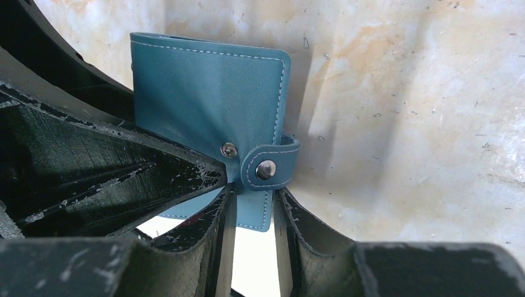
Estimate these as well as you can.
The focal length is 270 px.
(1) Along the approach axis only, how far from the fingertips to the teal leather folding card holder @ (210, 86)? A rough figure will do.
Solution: 2 centimeters
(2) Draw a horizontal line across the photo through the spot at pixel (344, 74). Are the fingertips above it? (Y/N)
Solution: N
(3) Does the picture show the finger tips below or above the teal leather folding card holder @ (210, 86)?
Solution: below
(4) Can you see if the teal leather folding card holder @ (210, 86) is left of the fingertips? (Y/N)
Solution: Y
